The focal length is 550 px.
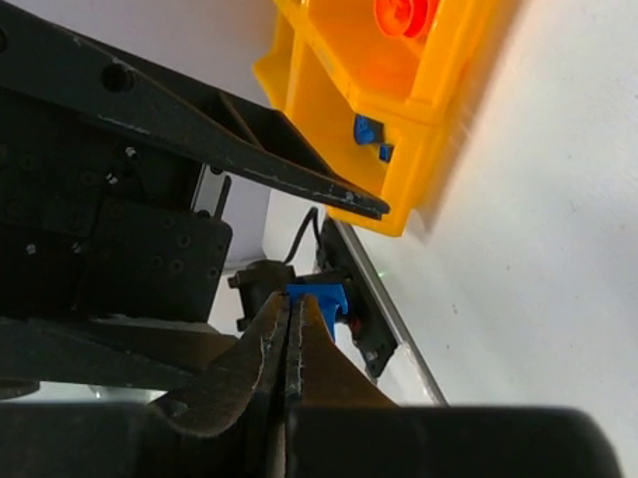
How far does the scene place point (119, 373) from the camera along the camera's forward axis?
0.500ft

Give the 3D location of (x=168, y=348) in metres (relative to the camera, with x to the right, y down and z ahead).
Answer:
(-0.044, 0.032, 0.160)

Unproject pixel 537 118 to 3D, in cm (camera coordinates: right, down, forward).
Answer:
(14.4, -7.9, 36.0)

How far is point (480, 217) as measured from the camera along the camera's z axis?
0.429 meters

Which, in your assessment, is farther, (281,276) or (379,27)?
(281,276)

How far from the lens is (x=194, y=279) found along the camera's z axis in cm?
20.2

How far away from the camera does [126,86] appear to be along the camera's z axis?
0.149 m

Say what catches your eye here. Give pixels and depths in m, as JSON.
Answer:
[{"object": "yellow-orange tray", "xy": [471, 34], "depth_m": 0.376}]

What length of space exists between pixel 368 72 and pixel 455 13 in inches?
3.71

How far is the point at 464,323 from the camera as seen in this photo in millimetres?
465

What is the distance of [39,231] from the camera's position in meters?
0.168

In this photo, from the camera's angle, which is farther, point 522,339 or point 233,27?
point 233,27

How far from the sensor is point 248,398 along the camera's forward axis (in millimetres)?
77

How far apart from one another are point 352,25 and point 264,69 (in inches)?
8.11

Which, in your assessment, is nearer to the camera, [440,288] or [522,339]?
[522,339]

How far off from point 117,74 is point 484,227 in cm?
33.5

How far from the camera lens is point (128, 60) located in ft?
0.546

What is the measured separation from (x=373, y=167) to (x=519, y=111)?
193 mm
